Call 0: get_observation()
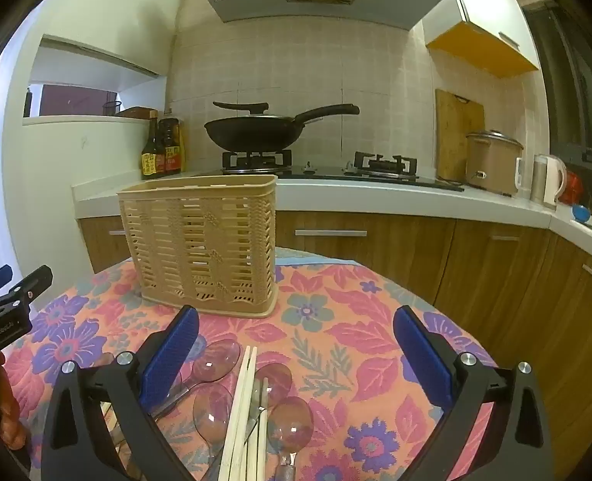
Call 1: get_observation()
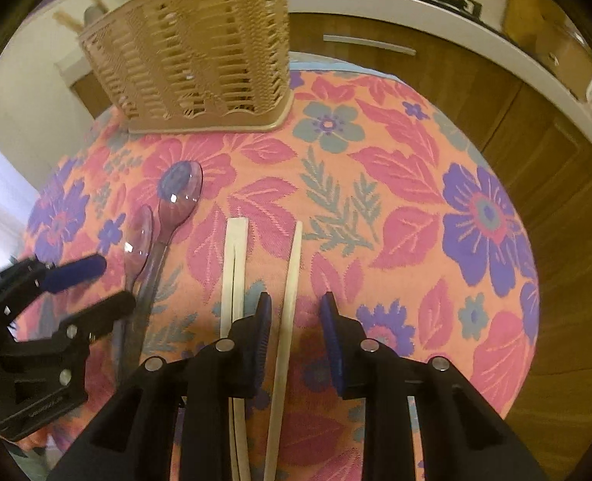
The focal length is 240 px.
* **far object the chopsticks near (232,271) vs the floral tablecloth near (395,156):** floral tablecloth
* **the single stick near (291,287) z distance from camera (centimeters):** 13.1
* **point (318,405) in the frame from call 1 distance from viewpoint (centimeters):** 10.6
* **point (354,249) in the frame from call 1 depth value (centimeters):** 14.0
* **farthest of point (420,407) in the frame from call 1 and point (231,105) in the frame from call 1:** point (231,105) in the frame from call 1
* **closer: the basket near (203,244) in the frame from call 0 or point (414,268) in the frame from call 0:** basket near (203,244) in the frame from call 0
